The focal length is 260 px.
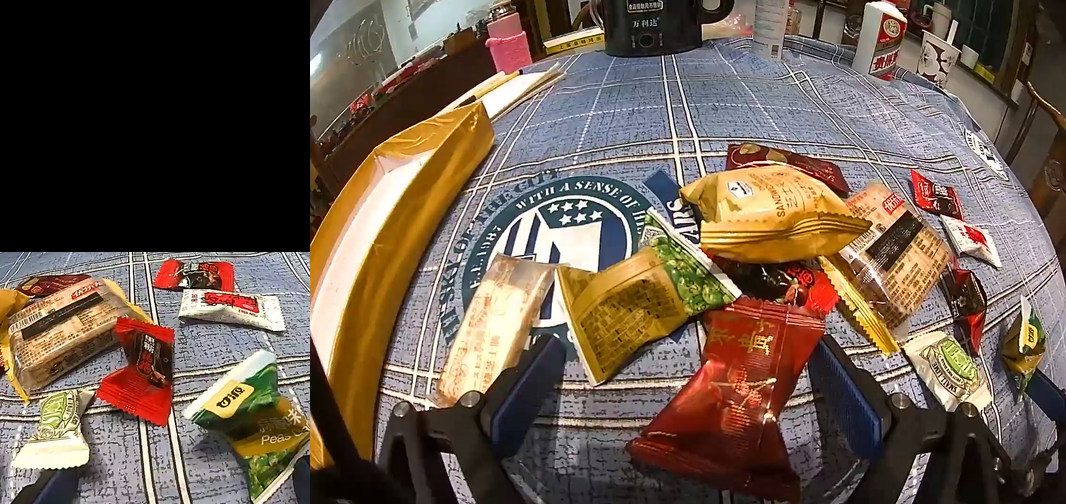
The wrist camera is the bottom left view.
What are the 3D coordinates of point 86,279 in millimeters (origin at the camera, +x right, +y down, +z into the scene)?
(-54, -75, 184)

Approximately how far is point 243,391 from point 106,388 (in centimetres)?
6.1

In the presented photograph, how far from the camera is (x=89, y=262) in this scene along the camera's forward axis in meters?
0.238

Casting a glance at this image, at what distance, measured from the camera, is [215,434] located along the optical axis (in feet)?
0.390

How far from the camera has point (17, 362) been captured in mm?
137

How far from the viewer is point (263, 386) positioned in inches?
3.81

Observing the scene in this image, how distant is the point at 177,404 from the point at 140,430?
0.023m

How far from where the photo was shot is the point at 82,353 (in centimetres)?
14.8

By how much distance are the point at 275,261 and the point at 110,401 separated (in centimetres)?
21.4

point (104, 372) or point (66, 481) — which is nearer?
point (66, 481)

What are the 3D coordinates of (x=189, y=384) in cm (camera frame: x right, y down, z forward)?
(1.9, 0.3, 13.8)

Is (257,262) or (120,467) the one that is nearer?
(120,467)

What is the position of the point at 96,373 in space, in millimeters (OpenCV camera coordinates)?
(-34, -3, 149)

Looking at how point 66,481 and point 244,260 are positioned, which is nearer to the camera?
point 66,481

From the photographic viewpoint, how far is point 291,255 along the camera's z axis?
0.216m

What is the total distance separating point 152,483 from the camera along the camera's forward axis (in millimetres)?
108

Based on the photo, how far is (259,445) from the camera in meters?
0.096

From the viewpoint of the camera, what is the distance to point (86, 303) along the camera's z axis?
163mm

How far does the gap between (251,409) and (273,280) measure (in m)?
0.154

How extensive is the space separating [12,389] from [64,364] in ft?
0.136

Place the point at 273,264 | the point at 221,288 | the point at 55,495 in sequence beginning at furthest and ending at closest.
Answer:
1. the point at 273,264
2. the point at 221,288
3. the point at 55,495

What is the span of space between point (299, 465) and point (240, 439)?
1.16 inches

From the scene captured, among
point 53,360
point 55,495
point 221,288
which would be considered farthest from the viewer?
point 221,288
